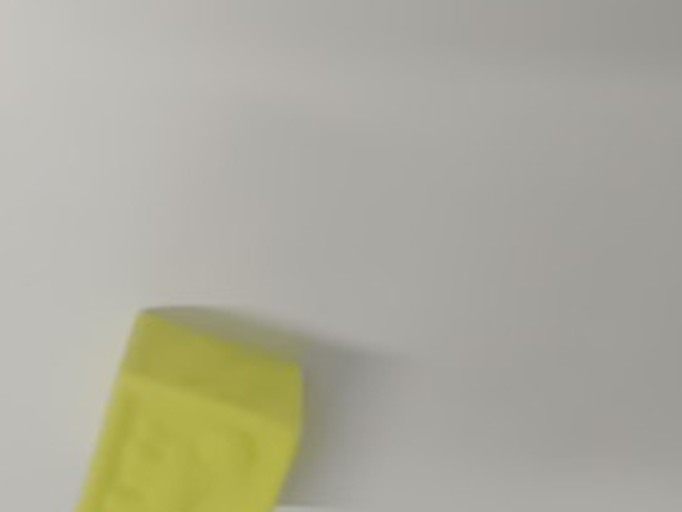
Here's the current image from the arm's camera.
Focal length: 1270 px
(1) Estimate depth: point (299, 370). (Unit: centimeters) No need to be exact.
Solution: about 40 centimeters
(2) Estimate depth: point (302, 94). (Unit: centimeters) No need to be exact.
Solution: about 38 centimeters
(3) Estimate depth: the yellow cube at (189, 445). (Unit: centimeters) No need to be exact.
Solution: about 34 centimeters
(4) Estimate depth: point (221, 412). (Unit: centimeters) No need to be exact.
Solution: about 34 centimeters
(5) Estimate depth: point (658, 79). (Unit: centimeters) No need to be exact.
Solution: about 38 centimeters
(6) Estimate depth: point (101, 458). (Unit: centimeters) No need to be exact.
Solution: about 34 centimeters
